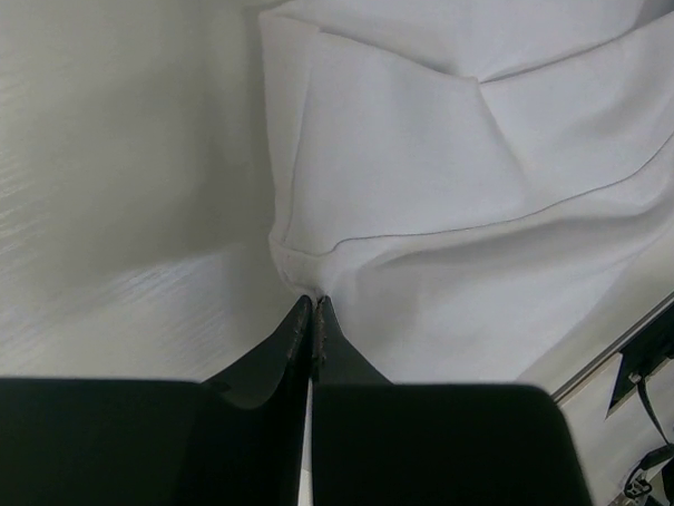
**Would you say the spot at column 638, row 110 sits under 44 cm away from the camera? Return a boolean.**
True

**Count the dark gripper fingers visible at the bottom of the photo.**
There are two dark gripper fingers.

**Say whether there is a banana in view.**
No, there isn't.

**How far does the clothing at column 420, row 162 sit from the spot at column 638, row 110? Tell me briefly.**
Looks like 16.1 cm.

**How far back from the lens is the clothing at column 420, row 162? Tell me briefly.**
About 18.0 cm.

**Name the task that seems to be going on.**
Handling or folding white fabric.

